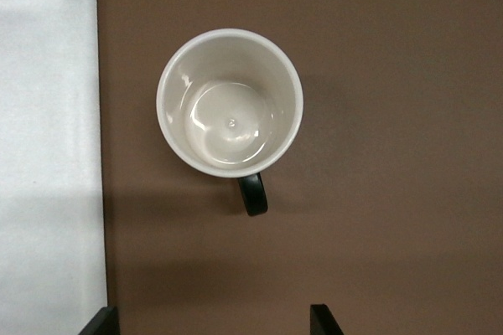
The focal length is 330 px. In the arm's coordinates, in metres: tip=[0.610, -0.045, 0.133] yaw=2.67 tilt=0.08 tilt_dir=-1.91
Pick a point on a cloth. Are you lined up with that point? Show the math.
Cloth: at (30, 157)
Spot straight below the gripper: (225, 250)
Offset right in the picture ≈ -0.177 m
Offset up in the picture ≈ 0.089 m
Picture right, in the arm's axes = (cos(yaw), sin(yaw)) = (cos(2.67), sin(2.67)) = (-0.891, 0.454)
Picture up, in the arm's axes = (-sin(yaw), cos(yaw)) = (-0.454, -0.891)
Move = offset right * picture right + offset up * picture up = -0.177 * (-0.891, 0.454) + 0.089 * (-0.454, -0.891) = (0.117, -0.160) m
Goal = tip + move = (0.610, -0.045) + (0.117, -0.160) = (0.727, -0.205) m
Distance to move = sqrt(0.117^2 + (-0.160)^2) = 0.198 m
Lined up (within 0.02 m)? 0.198 >= 0.02, so no
